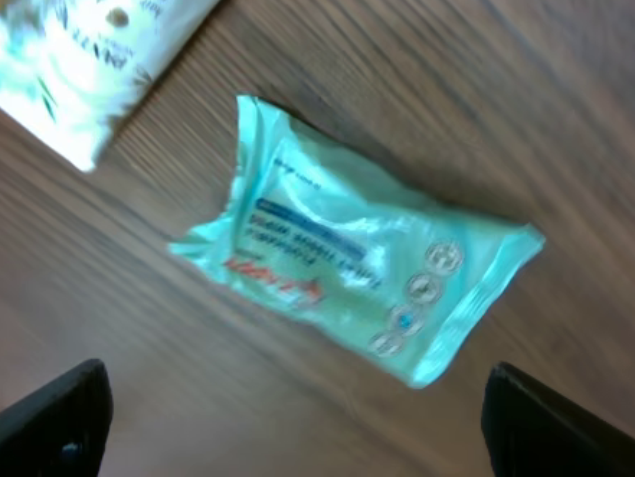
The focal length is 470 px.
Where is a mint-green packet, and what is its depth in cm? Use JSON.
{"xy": [379, 265], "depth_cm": 18.6}
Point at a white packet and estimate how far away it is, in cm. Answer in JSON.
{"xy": [65, 58], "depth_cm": 17.7}
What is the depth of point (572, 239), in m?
0.190
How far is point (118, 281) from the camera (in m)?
0.246
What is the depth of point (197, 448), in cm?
26.4
